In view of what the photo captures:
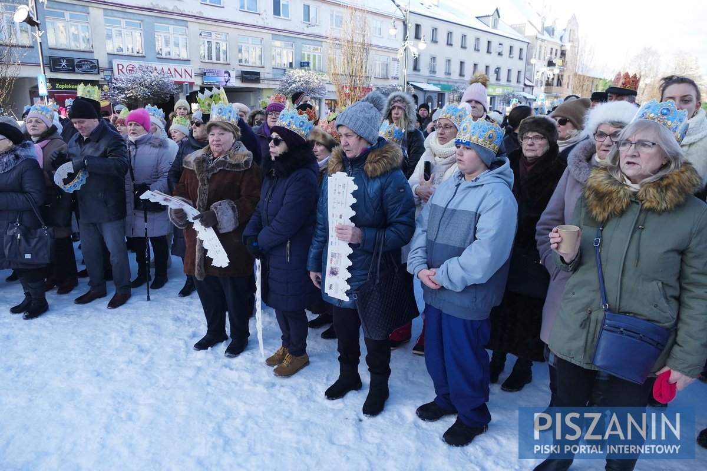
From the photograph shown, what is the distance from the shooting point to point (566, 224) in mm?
2508

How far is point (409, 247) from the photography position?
3.82 metres

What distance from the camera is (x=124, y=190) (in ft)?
15.6

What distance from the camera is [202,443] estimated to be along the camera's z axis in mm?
2748

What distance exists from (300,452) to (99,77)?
23.1 metres

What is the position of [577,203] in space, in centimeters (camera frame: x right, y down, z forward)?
(118, -17, 225)

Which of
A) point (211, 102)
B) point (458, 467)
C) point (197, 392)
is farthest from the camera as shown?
point (211, 102)

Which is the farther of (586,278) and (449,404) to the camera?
(449,404)

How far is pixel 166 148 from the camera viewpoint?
17.1 ft

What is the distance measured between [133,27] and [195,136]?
21.1 meters

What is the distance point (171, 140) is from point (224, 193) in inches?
99.0

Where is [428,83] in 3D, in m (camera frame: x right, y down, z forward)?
(6.56, -13.36, 37.56)

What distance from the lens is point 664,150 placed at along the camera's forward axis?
1.93m

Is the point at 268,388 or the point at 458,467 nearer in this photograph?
the point at 458,467

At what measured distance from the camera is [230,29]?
24.8m

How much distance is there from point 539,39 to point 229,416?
188 ft

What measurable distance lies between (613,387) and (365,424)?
60.9 inches

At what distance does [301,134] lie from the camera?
3359 mm

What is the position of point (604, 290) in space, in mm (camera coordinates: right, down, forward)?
(1214, 266, 2061)

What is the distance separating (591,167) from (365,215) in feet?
4.56

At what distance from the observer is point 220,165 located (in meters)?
3.53

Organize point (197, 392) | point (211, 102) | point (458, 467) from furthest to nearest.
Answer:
point (211, 102) → point (197, 392) → point (458, 467)

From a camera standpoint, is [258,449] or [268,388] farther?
[268,388]
